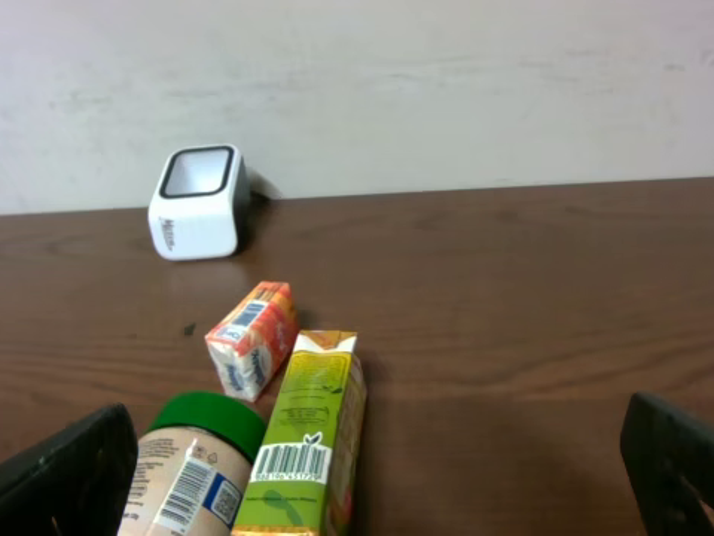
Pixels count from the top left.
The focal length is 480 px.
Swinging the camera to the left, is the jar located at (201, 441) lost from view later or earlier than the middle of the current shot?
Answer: Later
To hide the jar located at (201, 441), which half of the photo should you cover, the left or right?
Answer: Left
